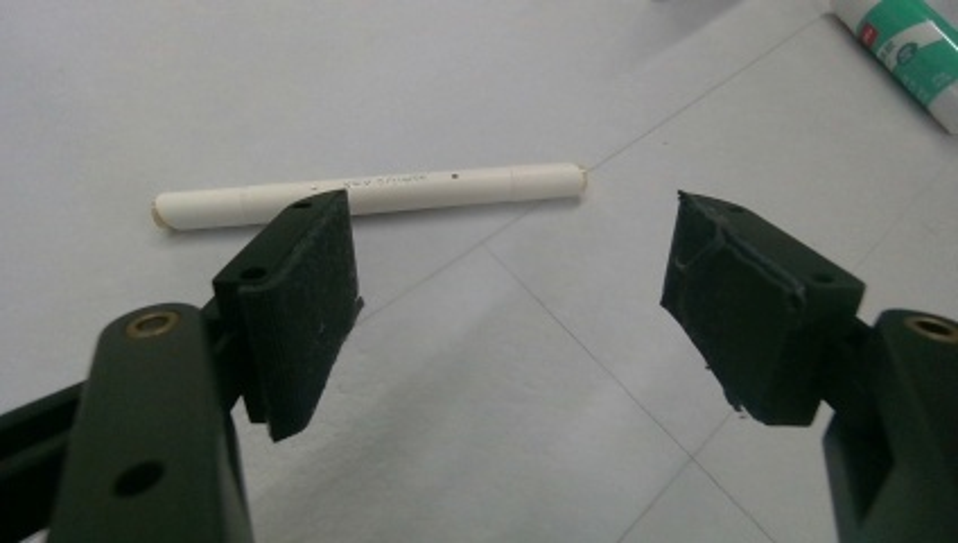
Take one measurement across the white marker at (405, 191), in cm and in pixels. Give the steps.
Actual size: about 14.5 cm
Endpoints: (155, 214), (587, 176)
Size in the image = sqrt((587 - 155)^2 + (214 - 176)^2) = 434 px
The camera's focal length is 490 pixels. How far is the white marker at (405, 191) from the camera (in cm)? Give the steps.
Depth = focal length * actual size / size in the image = 490 * 14.5 / 434 = 16.4 cm
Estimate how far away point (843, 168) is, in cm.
20.4
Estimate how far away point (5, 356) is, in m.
0.137
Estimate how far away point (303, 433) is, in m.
0.133
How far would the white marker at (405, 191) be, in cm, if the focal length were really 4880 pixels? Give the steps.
Depth = focal length * actual size / size in the image = 4880 * 14.5 / 434 = 163.0 cm
